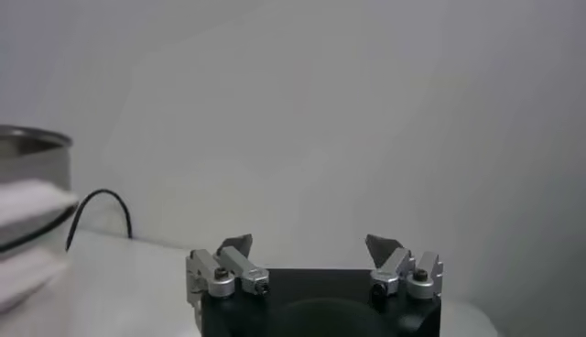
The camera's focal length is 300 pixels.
Q1. How much distance separates the camera from point (92, 289), in centimetres? Digits only.
A1. 41.8

Q2. Point (542, 125) and point (487, 85): distance, in centimetres? Digits only.
A2. 9.1

Q3. How far from point (358, 134) is point (104, 99), in centimetres? Digits only.
A3. 45.2

Q4. Give the depth of point (358, 134) relative to the camera. [centimetres] Digits only.
A4. 45.5

Q5. Say the depth of point (259, 234). [centimetres] Digits only.
A5. 52.0

